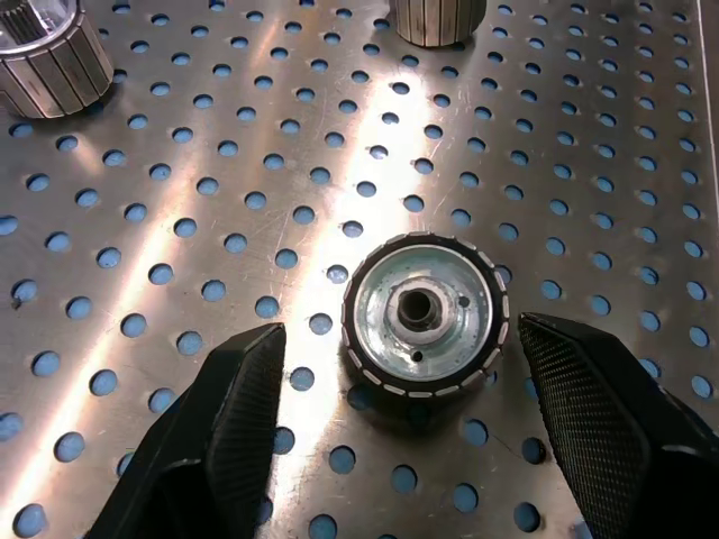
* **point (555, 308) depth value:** 4.8 in.
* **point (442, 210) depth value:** 5.4 in.
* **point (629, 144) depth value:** 6.0 in.
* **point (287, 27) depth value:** 6.7 in.
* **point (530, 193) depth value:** 5.5 in.
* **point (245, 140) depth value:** 5.6 in.
